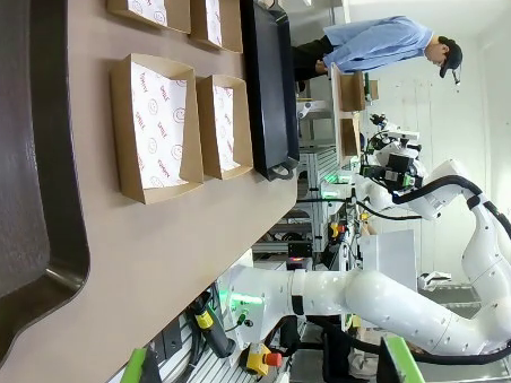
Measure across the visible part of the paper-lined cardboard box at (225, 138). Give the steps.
True size ~ 15.9 cm
Edge pixels: (220, 74), (229, 178)
Size in pixels = sqrt((229 - 220)**2 + (178 - 74)**2) = 104 px
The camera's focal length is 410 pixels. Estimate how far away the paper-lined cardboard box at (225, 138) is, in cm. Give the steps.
Depth = focal length * true size / size in pixels = 410 * 15.9 / 104 = 62.7 cm
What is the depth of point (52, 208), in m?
0.282
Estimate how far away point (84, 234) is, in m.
0.293
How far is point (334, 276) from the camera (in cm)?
99.4
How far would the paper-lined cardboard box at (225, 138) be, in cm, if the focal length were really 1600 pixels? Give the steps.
Depth = focal length * true size / size in pixels = 1600 * 15.9 / 104 = 244.6 cm
